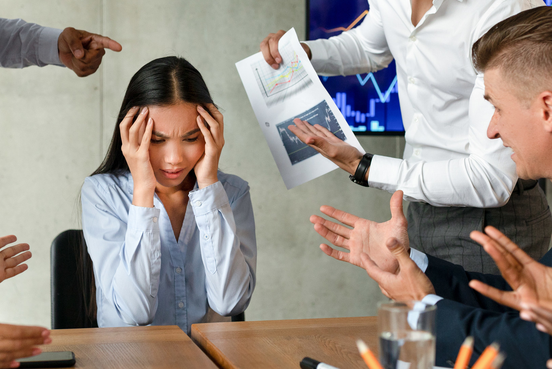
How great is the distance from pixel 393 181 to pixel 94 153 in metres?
1.61

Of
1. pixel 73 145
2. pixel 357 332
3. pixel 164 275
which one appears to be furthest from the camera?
pixel 73 145

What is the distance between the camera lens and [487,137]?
2072mm

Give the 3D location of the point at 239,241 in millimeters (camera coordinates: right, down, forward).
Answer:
(-107, 164, 2287)

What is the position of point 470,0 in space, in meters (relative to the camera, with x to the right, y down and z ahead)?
(0.59, -0.56, 2.42)

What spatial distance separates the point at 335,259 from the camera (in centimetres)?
364

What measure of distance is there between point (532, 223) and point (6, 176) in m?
2.19

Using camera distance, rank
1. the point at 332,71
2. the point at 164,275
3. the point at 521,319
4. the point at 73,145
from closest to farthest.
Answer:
the point at 521,319, the point at 164,275, the point at 332,71, the point at 73,145

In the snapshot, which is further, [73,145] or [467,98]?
[73,145]

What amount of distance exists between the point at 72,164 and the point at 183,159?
132cm

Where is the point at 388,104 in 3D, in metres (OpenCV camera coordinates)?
(0.47, -0.34, 3.35)

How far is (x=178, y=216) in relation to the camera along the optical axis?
7.89 feet

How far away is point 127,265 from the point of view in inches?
83.3

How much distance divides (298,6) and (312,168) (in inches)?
50.9

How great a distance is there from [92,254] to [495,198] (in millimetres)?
1164

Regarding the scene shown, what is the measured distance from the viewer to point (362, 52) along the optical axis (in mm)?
2873

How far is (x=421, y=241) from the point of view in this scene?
105 inches

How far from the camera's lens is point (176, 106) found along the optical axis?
7.67ft

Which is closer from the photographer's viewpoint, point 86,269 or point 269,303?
point 86,269

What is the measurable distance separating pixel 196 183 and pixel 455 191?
2.55ft

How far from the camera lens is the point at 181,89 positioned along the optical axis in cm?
235

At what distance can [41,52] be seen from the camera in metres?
2.67

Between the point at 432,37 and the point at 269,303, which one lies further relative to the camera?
the point at 269,303
